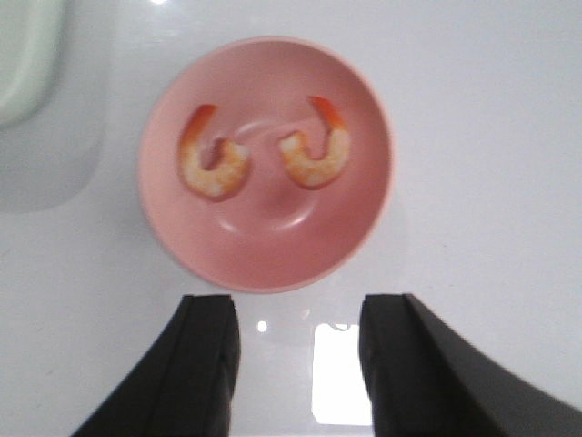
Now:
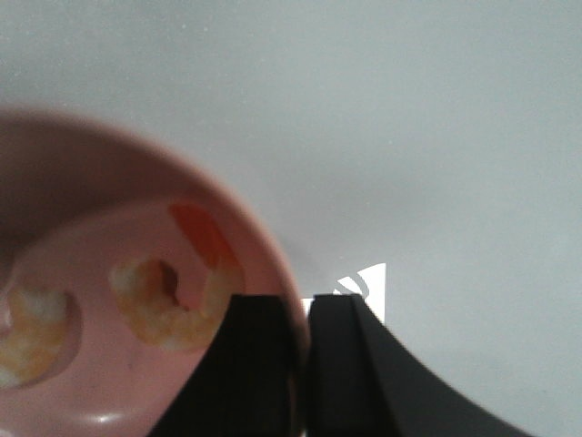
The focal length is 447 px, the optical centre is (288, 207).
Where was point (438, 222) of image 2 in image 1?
[450, 130]
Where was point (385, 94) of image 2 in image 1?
[420, 59]
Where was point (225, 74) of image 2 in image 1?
[336, 44]
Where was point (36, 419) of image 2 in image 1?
[222, 213]
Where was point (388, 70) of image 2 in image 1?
[422, 48]
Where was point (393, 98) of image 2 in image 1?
[424, 62]
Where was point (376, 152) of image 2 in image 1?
[415, 89]
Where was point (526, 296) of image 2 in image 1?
[503, 178]
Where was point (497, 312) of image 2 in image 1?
[486, 186]
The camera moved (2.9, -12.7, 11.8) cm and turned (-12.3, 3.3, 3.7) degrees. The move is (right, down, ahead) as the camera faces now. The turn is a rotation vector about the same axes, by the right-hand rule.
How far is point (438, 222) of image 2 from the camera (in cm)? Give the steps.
Match in image 1: (450, 130)
Lens distortion: small
With the camera's turn undone = (450, 130) rotated by (12.3, -3.3, -3.7) degrees = (422, 18)
Disparity in y = 18 − 222 = -204 px
Pixels from centre = 18 − 207 = -189 px
Depth = (focal length × move down − pixels from centre × move ahead) ÷ disparity = (447 × (-12.7) − (-189) × 11.8) ÷ (-204) = (-5676.9 − (-2230.2)) ÷ (-204) = -3446.7 ÷ (-204) = 16.9 cm
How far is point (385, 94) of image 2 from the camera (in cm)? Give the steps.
Match in image 1: (420, 59)
Lens distortion: small
With the camera's turn undone = (420, 59) rotated by (12.3, -3.3, -3.7) degrees = (391, -63)
Disparity in y = -63 − 94 = -157 px
Pixels from centre = -63 − 207 = -270 px
Depth = (focal length × move down − pixels from centre × move ahead) ÷ disparity = (447 × (-12.7) − (-270) × 11.8) ÷ (-157) = (-5676.9 − (-3186)) ÷ (-157) = -2490.9 ÷ (-157) = 15.9 cm
